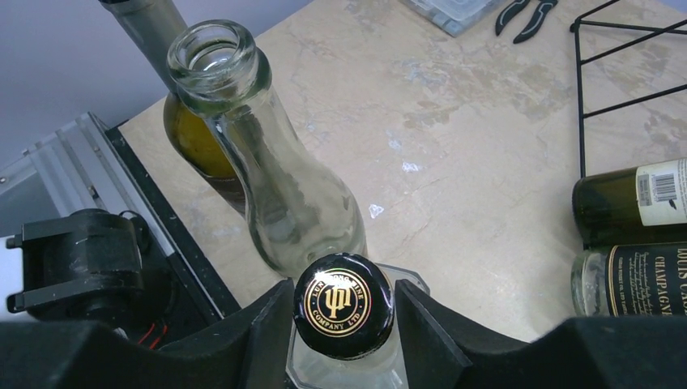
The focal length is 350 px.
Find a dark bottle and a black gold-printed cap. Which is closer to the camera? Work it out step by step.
Dark bottle: at (630, 200), depth ≈ 30.1 cm
Black gold-printed cap: at (342, 295), depth ≈ 9.4 cm
Comparison: 9.4 < 30.1
Closer: black gold-printed cap
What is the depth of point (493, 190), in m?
0.40
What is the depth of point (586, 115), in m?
0.43
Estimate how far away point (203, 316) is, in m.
0.37
